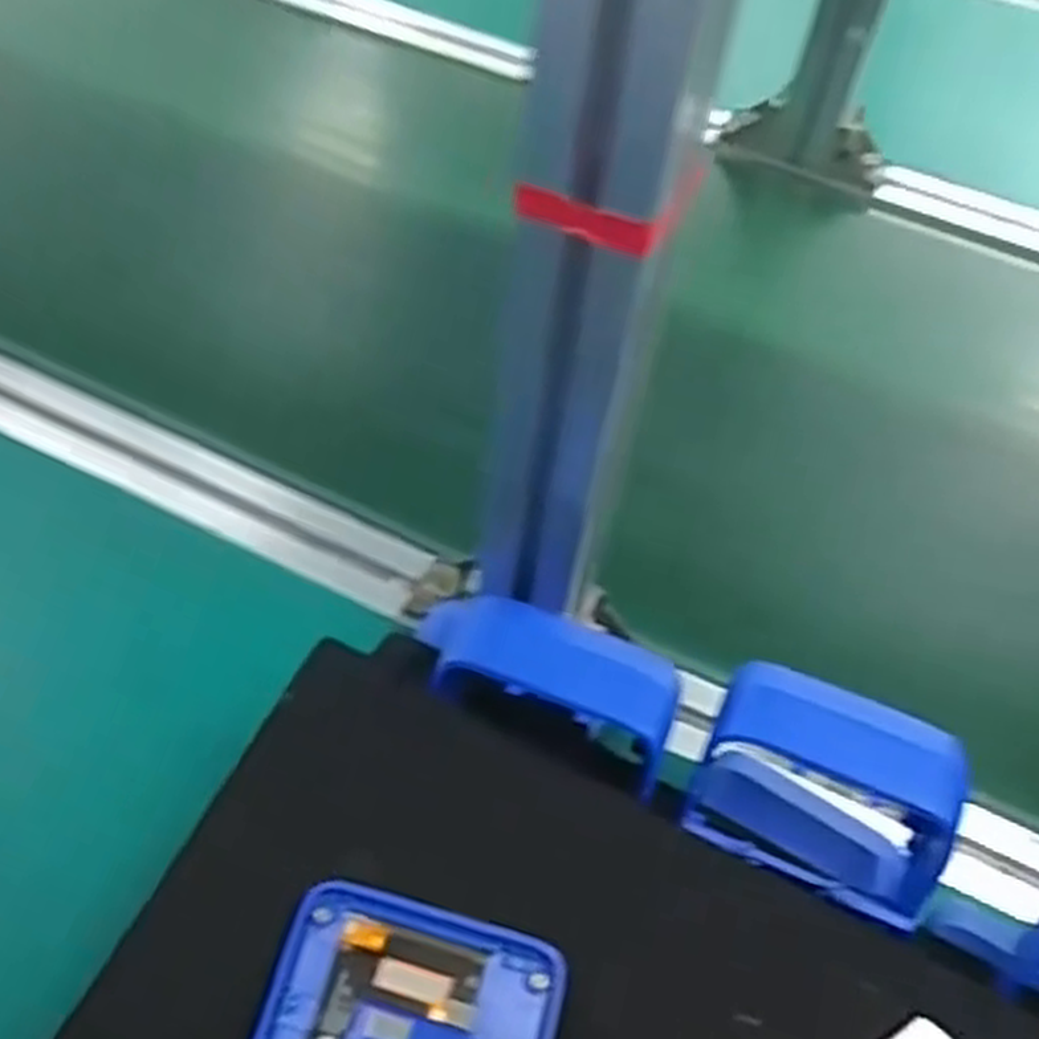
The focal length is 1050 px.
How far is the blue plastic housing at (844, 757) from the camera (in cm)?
36.1
